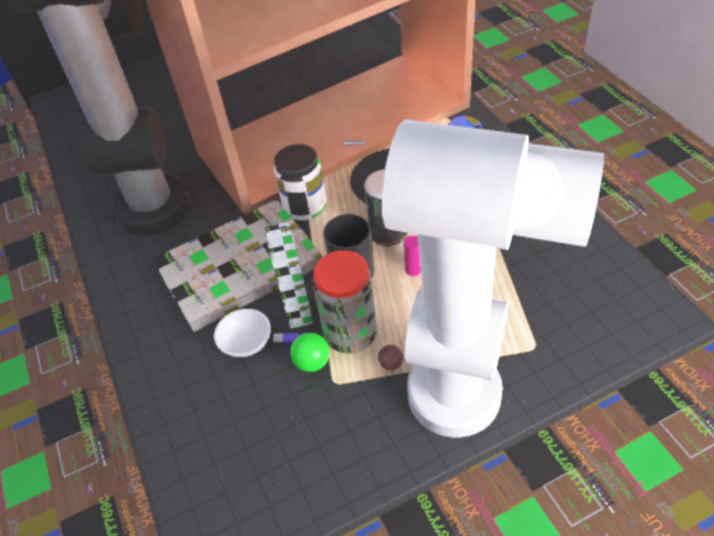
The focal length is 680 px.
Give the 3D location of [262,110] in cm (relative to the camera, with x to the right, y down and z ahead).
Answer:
(-20.0, -33.0, 144.2)

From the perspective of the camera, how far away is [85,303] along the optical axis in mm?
2338

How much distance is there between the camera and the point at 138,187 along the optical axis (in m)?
1.179

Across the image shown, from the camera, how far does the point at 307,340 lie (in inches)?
38.90

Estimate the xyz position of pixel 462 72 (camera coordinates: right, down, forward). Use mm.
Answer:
(204, -378, 1327)

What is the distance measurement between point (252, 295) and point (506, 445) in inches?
17.94

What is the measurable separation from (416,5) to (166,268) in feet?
2.333

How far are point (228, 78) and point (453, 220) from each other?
1092mm

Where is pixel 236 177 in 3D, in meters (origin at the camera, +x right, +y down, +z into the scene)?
(-0.206, -0.155, 1.176)

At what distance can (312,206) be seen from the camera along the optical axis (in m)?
1.197

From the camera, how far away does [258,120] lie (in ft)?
4.578

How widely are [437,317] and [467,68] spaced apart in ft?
2.373

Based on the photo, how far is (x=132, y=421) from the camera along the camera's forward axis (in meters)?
0.992

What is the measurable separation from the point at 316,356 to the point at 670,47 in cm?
222.0

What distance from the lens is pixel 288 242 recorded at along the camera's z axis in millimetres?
935

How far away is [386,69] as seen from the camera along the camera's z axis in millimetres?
1471

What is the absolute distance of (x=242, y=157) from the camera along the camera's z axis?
1325mm
